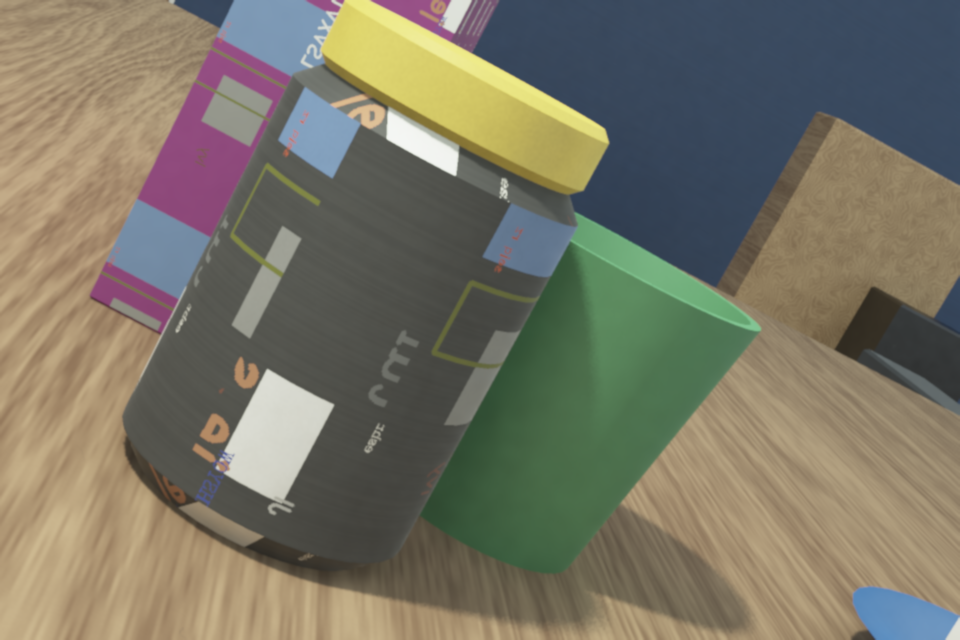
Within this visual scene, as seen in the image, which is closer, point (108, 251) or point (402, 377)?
point (402, 377)

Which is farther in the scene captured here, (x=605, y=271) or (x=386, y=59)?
(x=605, y=271)

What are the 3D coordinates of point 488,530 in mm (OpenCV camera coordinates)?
(2, 52, 375)

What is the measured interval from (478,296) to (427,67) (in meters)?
0.045

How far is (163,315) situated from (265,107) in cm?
6.3

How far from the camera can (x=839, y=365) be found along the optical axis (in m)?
1.335

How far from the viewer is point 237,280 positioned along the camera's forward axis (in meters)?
0.299

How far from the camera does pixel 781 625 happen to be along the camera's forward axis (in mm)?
454

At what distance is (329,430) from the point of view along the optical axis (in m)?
0.296

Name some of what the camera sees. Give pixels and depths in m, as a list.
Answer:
- jar (359, 294): 0.290 m

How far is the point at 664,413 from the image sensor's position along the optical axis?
0.372 m

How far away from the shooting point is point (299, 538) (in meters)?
0.301

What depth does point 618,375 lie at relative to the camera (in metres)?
0.360

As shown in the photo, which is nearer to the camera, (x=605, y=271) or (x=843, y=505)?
(x=605, y=271)

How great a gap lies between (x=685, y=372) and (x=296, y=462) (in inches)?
4.38

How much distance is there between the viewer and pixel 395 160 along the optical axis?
0.937 ft

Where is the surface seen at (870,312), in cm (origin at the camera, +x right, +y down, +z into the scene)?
(63.9, -1.2, 249.0)

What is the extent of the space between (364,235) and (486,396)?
8.9 cm
